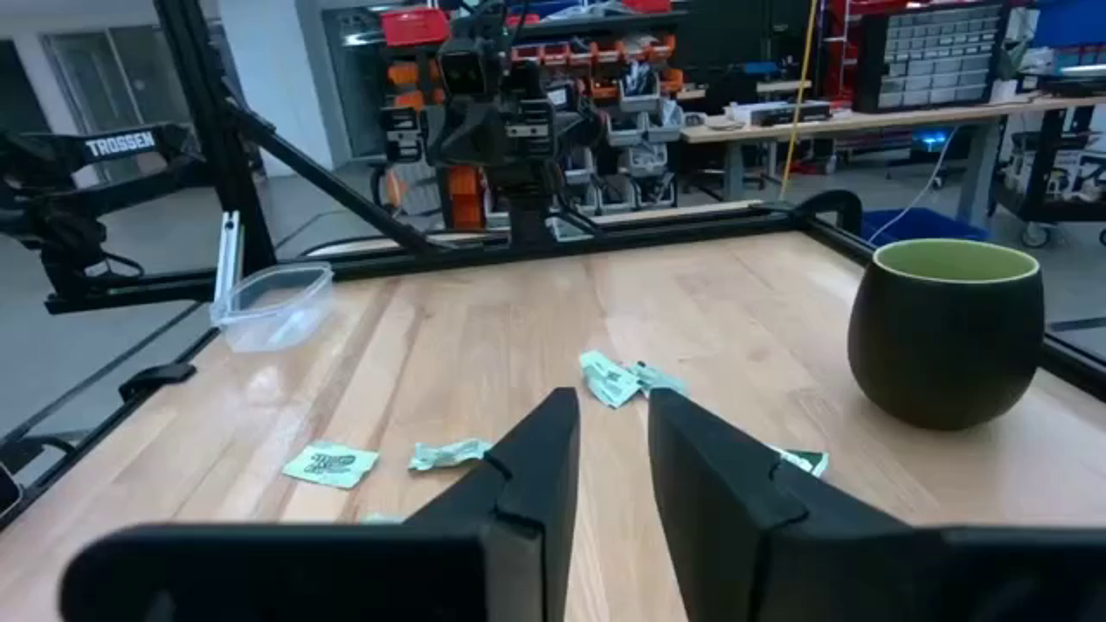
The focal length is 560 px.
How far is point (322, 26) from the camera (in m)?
4.454
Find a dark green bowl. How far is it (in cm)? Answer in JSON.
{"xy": [946, 325], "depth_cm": 31.9}
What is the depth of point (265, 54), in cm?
442.5
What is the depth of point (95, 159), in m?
0.684
